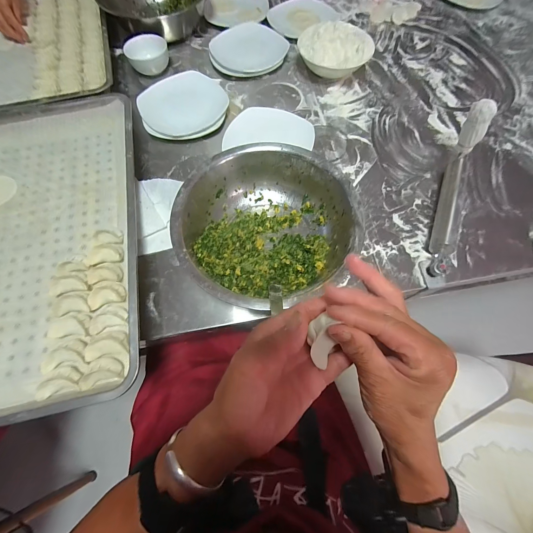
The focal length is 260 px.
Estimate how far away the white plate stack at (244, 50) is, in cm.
63.0
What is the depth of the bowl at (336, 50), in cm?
61.0
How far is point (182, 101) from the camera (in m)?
0.545
